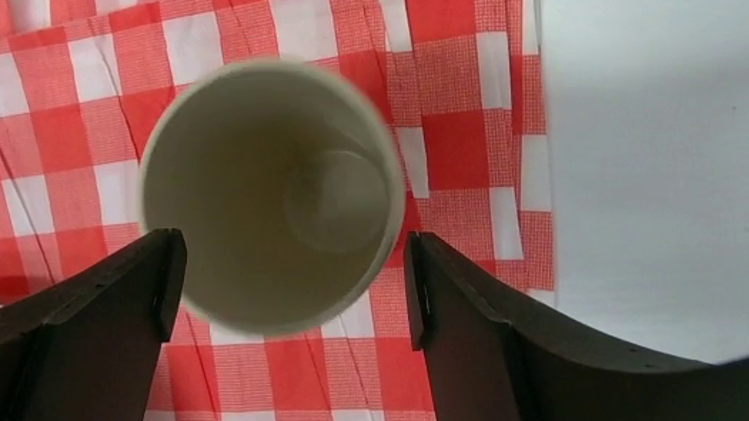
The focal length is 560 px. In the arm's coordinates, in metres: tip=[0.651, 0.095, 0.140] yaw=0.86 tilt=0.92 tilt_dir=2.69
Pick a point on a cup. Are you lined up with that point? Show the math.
Cup: at (270, 161)
Going straight down, the gripper lands at: (373, 216)
Gap right in the picture ≈ -0.036 m
Gap up in the picture ≈ 0.024 m
Picture right, in the arm's axes = (cos(yaw), sin(yaw)) = (cos(0.86), sin(0.86)) = (0.652, 0.758)
Picture up, in the arm's axes = (-sin(yaw), cos(yaw)) = (-0.758, 0.652)
Move = gap right × picture right + gap up × picture up = -0.036 × (0.652, 0.758) + 0.024 × (-0.758, 0.652) = (-0.042, -0.012) m
New position = tip + move = (0.651, 0.095) + (-0.042, -0.012) = (0.609, 0.083) m
Length of the move = √((-0.042)² + (-0.012)²) = 0.044 m
Lined up (within 0.02 m)? 0.044 ≥ 0.02, so no
